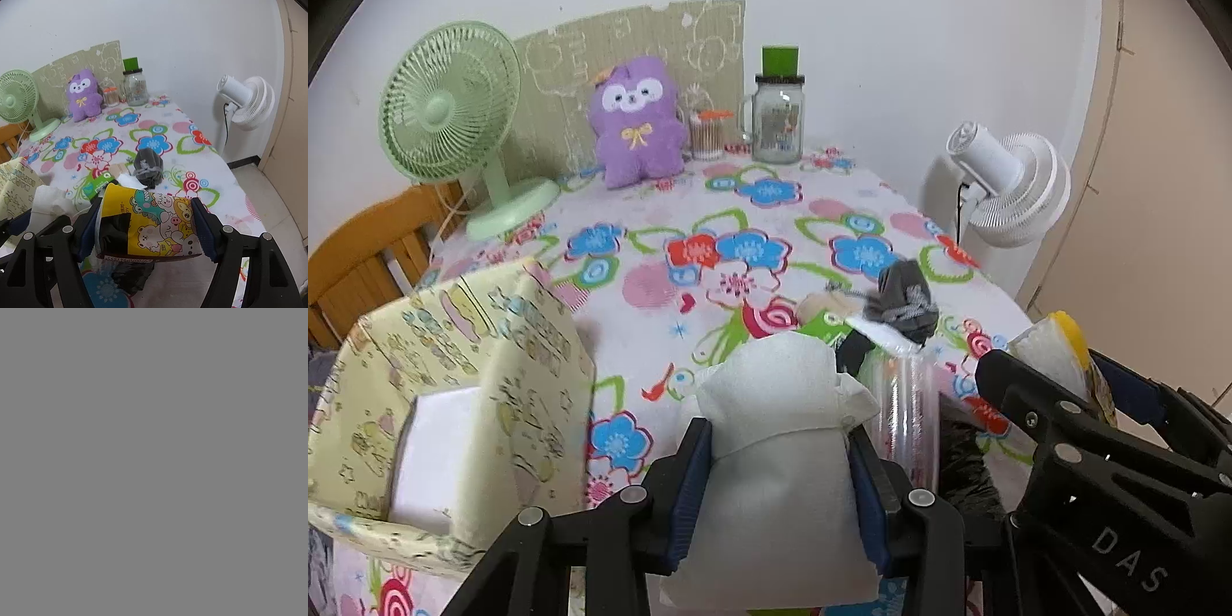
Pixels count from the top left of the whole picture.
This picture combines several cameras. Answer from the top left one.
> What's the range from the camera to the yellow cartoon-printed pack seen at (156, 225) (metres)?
about 0.086 metres
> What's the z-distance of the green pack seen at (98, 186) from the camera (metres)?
about 0.205 metres
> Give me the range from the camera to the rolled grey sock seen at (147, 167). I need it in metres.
about 0.217 metres
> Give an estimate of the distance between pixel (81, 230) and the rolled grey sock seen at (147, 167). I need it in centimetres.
about 15.4 centimetres
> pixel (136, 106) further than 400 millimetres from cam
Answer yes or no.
yes
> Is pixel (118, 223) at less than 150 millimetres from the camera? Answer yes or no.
yes
